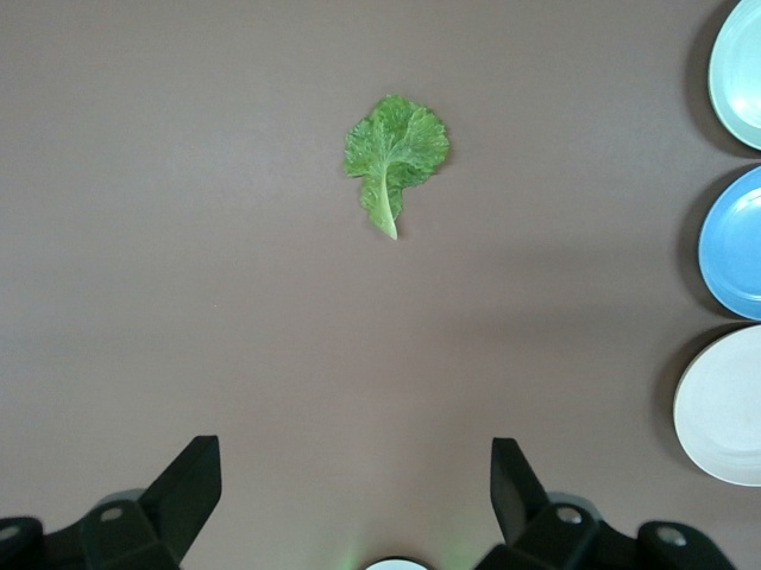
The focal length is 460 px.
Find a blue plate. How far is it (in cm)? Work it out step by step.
Location: (730, 236)
Endpoints: (729, 187), (729, 309)
Size in the image = 309 - 187 = 122 px
Actual size ≈ 15.2 cm
Distance from the camera = focal length × actual size / size in the image = 460 × 15.2 / 122 = 57.3 cm
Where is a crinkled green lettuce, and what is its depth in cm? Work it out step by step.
Location: (397, 145)
Endpoints: (361, 204), (420, 106)
Size in the image = √((420 - 361)² + (204 - 106)²) = 114 px
Actual size ≈ 13.8 cm
Distance from the camera = focal length × actual size / size in the image = 460 × 13.8 / 114 = 55.7 cm
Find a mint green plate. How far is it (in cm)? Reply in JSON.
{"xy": [735, 56], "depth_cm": 52.4}
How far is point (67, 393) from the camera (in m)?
0.68
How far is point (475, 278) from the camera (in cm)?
60.7
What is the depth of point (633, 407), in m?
0.63
